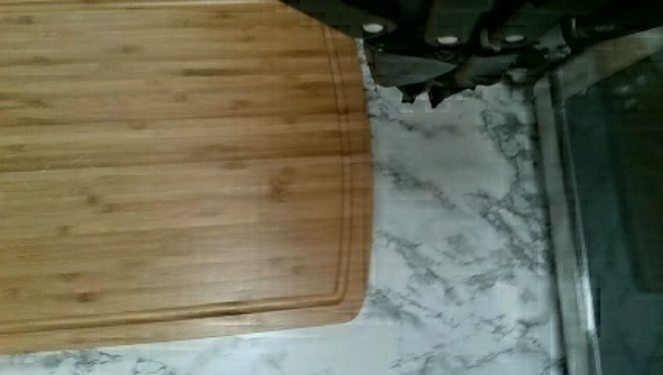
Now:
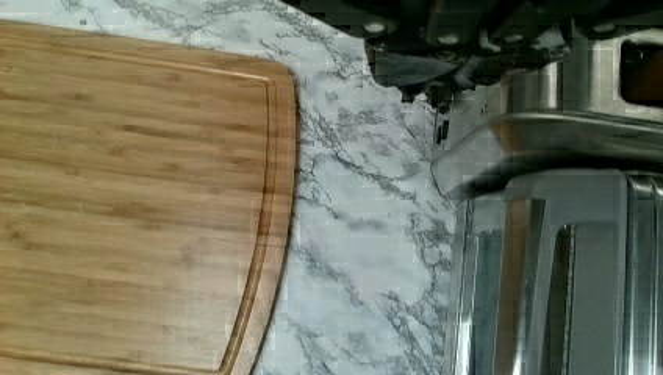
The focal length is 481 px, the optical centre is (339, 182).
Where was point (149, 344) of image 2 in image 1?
[258, 281]
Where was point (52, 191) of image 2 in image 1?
[121, 148]
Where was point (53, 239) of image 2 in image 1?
[135, 196]
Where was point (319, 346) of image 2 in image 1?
[421, 254]
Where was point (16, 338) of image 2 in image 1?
[117, 304]
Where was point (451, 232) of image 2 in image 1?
[523, 122]
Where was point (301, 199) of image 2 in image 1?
[371, 117]
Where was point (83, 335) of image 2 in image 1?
[188, 286]
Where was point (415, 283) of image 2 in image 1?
[500, 177]
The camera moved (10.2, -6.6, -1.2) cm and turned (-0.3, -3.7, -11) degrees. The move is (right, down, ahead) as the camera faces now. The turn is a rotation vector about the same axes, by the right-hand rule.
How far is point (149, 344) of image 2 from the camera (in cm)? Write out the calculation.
Same point in image 1: (258, 281)
Lens distortion: small
With the camera's turn undone = (258, 281) rotated by (0.3, 3.7, 11) degrees = (273, 263)
Parallax in x = 273 - 149 = 124 px
Pixels from centre = 273 - 339 = -66 px
Depth = (focal length * move right - pixels from centre * move ahead) / parallax = (481 * 10.2 - (-66) * (-1.2)) / 124 = (4906.2 - 79.2) / 124 = 4827 / 124 = 38.9 cm
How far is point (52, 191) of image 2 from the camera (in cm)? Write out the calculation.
Same point in image 1: (121, 148)
Lens distortion: small
With the camera's turn undone = (121, 148) rotated by (0.3, 3.7, 11) degrees = (167, 109)
Parallax in x = 167 - 52 = 115 px
Pixels from centre = 167 - 339 = -172 px
Depth = (focal length * move right - pixels from centre * move ahead) / parallax = (481 * 10.2 - (-172) * (-1.2)) / 115 = (4906.2 - 206.4) / 115 = 4699.8 / 115 = 40.9 cm
